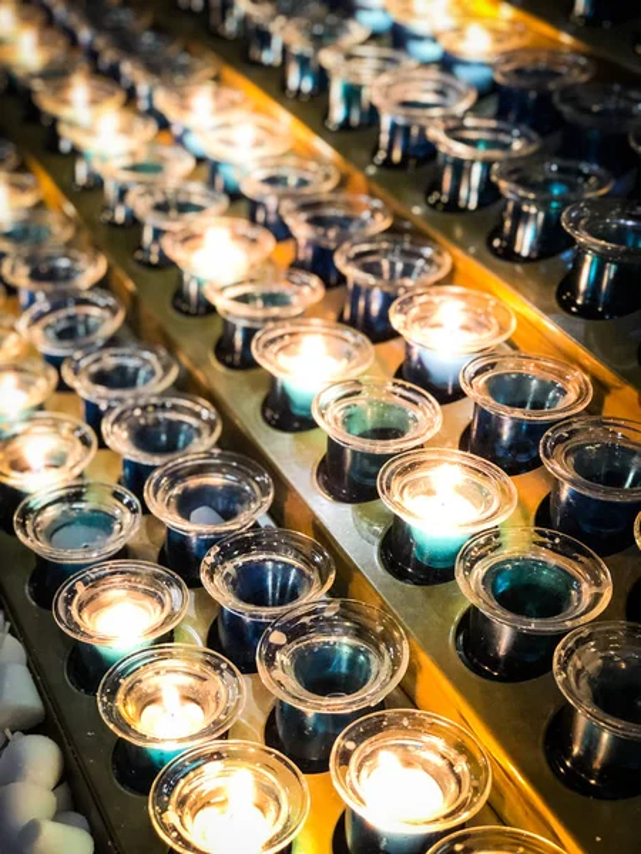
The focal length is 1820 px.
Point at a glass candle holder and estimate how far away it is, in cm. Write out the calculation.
Pixel: (328, 672)
Edges: (282, 749), (369, 605)
Span in pixels = √((369 − 282)² + (749 − 605)²) = 168 px
Actual span ≈ 7.5 cm
Distance = focal length × actual span ÷ span in pixels = 1820 × 7.5 ÷ 168 = 81.2 cm
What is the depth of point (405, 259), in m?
1.025
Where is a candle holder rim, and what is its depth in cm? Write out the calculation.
Pixel: (542, 550)
Edges: (456, 561), (611, 591)
Span in pixels = √((611 − 456)² + (591 − 561)²) = 158 px
Actual span ≈ 7.0 cm
Distance = focal length × actual span ÷ span in pixels = 1820 × 7.0 ÷ 158 = 80.6 cm
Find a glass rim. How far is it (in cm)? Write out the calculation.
Pixel: (403, 735)
Edges: (334, 746), (490, 782)
Span in pixels = √((490 − 334)² + (782 − 746)²) = 160 px
Actual span ≈ 6.8 cm
Distance = focal length × actual span ÷ span in pixels = 1820 × 6.8 ÷ 160 = 77.3 cm
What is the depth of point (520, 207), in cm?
98.1
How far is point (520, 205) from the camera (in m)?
0.979
